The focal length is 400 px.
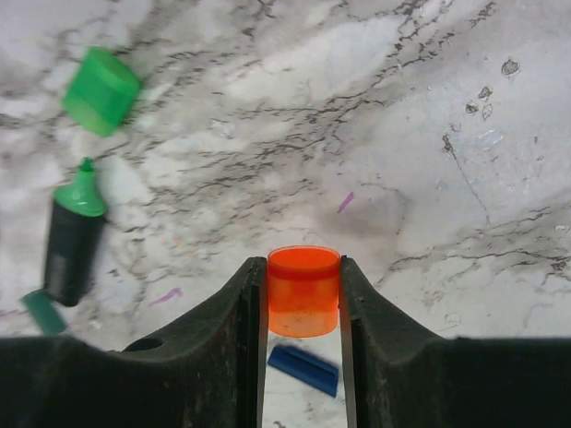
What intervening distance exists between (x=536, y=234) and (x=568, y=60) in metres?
0.07

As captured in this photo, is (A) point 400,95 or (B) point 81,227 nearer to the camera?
(A) point 400,95

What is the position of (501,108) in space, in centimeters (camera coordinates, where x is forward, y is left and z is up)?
(14.7, -8.3, 4.1)

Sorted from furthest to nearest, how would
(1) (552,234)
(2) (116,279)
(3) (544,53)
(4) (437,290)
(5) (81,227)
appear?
(2) (116,279) > (5) (81,227) > (4) (437,290) > (1) (552,234) > (3) (544,53)

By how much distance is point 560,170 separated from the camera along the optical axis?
14.9cm

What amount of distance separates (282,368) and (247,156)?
115 mm

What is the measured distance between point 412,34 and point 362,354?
0.427 feet

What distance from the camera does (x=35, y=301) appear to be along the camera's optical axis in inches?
10.20

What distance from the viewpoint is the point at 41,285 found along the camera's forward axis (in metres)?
0.26

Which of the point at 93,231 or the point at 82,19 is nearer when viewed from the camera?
the point at 82,19

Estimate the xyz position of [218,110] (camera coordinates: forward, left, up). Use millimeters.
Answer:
(183, 30, 47)

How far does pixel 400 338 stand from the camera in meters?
0.07

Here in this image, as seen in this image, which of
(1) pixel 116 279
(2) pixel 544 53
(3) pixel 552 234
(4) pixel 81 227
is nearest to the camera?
(2) pixel 544 53

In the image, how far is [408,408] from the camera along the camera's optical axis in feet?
0.14

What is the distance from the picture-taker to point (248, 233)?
0.664 ft

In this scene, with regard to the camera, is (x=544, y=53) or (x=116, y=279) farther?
(x=116, y=279)

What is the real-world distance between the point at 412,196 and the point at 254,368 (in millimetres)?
105

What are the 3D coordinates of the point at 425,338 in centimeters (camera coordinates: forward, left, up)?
(7.2, -2.6, -2.3)

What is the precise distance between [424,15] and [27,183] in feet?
0.73

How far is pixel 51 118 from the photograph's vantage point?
0.21 metres

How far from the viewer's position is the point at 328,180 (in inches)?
7.05

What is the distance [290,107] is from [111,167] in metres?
0.10

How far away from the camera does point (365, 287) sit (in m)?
0.11
